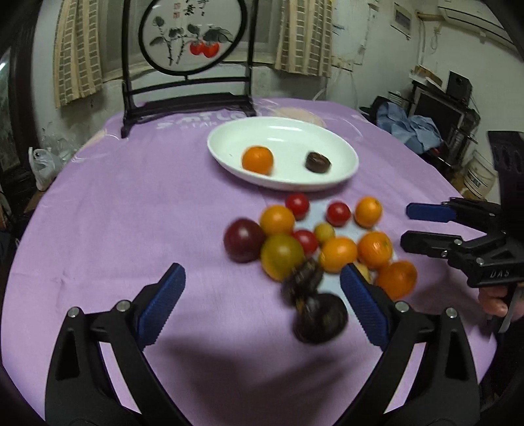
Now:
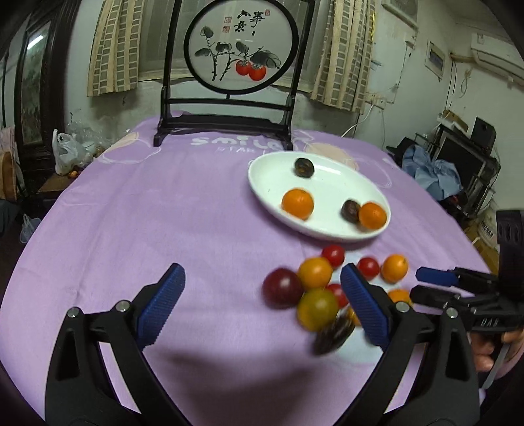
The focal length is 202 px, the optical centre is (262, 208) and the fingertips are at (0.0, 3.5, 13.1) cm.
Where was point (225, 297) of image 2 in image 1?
[191, 257]
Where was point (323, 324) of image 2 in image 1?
[287, 270]
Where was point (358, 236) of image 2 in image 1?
[322, 182]
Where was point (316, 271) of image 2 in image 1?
[277, 218]
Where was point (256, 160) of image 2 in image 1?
[216, 130]
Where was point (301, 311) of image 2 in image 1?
[264, 259]
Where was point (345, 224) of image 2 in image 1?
[308, 174]
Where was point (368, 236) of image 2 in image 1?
[334, 182]
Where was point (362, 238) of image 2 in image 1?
[327, 184]
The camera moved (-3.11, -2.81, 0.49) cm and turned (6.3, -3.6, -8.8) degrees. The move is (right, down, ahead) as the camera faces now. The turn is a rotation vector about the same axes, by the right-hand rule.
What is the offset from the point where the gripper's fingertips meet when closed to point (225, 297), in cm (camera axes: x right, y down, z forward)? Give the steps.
Match in image 1: (191, 257)
Lens distortion: too large to triangulate
Estimated depth ≈ 18.0 cm
Right of the camera ≈ -3.5 cm
Down from the camera ≈ 8.6 cm
From the fingertips = (right, down, depth) - fingertips = (-3.5, 8.6, 18.0) - (0.0, 3.5, 13.1) = (-3.5, 5.1, 4.9) cm
Would closing now pinch that exact spot? no
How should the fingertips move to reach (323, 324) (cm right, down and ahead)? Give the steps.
Match in image 1: (287, 270)
Lens distortion: too large to triangulate
Estimated depth ≈ 14.8 cm
Right of the camera ≈ 5.3 cm
Down from the camera ≈ 10.1 cm
From the fingertips = (right, down, depth) - fingertips = (5.3, 10.1, 14.8) - (0.0, 3.5, 13.1) = (5.3, 6.6, 1.7) cm
Would closing now pinch that exact spot? no
